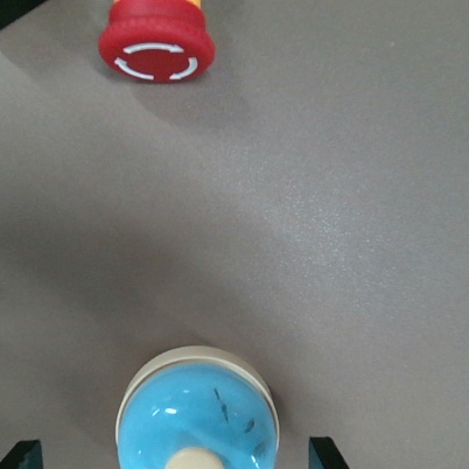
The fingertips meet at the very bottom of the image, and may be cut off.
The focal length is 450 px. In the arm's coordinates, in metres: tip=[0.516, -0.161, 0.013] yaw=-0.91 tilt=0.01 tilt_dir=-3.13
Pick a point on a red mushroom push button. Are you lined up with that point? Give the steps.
Red mushroom push button: pixel (158, 41)
Spot straight below the gripper: (175, 446)
Error right in the picture ~ -0.003 m
Error up in the picture ~ 0.135 m
Picture right, in the arm's axes = (cos(yaw), sin(yaw)) = (cos(-0.91), sin(-0.91)) = (0.614, -0.790)
Picture up, in the arm's axes = (-sin(yaw), cos(yaw)) = (0.790, 0.614)
Move = error right * picture right + error up * picture up = -0.003 * (0.614, -0.790) + 0.135 * (0.790, 0.614) = (0.105, 0.085) m
Goal = tip + move = (0.516, -0.161) + (0.105, 0.085) = (0.621, -0.076) m
Distance to move = sqrt(0.105**2 + 0.085**2) = 0.135 m
Lined up (within 0.02 m)? 0.135 >= 0.02, so no
